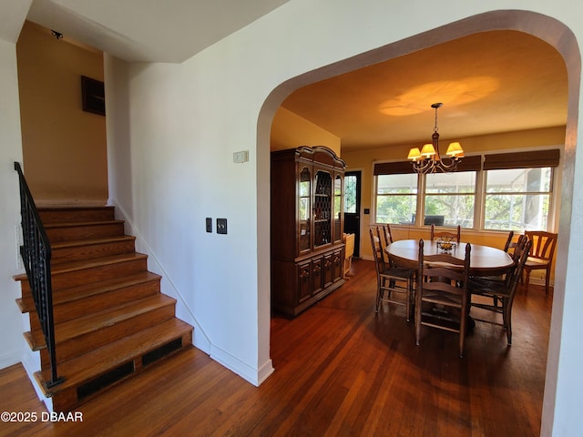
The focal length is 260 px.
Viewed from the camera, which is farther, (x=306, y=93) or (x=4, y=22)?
(x=306, y=93)

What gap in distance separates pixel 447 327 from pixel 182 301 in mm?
2614

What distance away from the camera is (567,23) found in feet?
2.85

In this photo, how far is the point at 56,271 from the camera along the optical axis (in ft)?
6.97

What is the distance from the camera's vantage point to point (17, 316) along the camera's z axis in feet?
6.79

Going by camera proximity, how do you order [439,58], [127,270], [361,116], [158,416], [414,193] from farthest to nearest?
1. [414,193]
2. [361,116]
3. [127,270]
4. [439,58]
5. [158,416]

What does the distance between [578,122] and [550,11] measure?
0.40 metres

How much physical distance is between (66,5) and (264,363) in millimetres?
2694

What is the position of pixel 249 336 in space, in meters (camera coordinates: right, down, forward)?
(-0.32, 0.89, 1.92)

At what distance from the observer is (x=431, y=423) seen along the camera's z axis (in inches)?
61.0

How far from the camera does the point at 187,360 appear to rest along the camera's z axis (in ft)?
7.02

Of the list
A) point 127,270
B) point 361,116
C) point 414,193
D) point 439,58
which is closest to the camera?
point 439,58

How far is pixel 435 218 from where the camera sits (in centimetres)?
506

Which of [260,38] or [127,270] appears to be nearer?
[260,38]

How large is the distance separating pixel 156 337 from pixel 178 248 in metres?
0.77

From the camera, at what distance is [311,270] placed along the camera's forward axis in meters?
3.16

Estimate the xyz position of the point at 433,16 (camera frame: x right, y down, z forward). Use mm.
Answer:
(606, -864, 1092)

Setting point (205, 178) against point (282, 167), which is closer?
point (205, 178)

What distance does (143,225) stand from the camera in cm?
279

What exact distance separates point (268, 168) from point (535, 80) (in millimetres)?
2776

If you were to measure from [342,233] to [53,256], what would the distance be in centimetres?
332

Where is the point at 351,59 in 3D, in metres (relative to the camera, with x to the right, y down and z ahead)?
(0.32, -0.84, 1.35)

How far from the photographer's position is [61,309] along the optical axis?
1.99m
